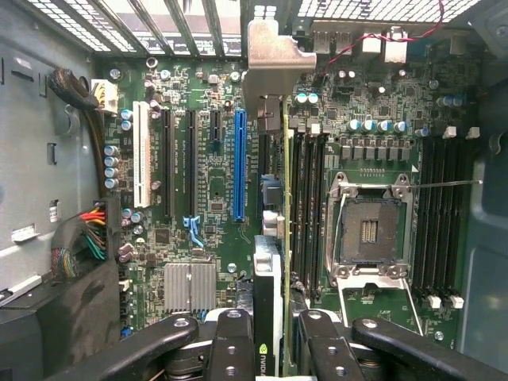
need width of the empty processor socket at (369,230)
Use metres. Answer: approximately 0.051 metres
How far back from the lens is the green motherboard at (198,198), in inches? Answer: approximately 10.7 inches
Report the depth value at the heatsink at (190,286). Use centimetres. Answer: approximately 27.6 centimetres
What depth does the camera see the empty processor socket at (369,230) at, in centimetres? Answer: approximately 27.8 centimetres
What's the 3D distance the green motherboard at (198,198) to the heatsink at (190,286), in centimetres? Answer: approximately 7.8 centimetres
